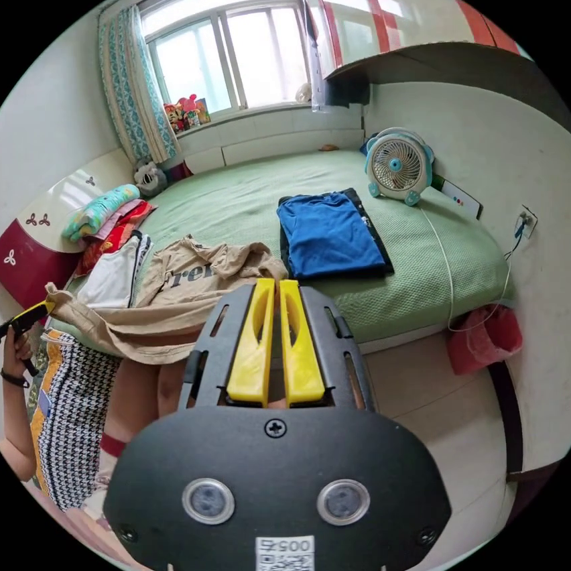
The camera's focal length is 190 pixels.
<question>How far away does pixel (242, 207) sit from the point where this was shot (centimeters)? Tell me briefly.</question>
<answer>From the lens, pixel (242, 207) is about 92.1 cm away.</answer>
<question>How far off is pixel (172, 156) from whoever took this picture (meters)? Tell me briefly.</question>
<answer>Looking through the camera, pixel (172, 156) is about 1.486 m away.</answer>
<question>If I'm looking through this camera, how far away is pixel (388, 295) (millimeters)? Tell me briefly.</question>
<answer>The distance between the lens and pixel (388, 295) is 496 mm.</answer>
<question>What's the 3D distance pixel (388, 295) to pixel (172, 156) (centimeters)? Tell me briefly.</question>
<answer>Pixel (388, 295) and pixel (172, 156) sit about 224.8 cm from each other.</answer>
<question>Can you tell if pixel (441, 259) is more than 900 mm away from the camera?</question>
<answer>No.</answer>
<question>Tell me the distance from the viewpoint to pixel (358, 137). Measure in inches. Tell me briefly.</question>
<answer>The camera is separated from pixel (358, 137) by 64.2 in.</answer>
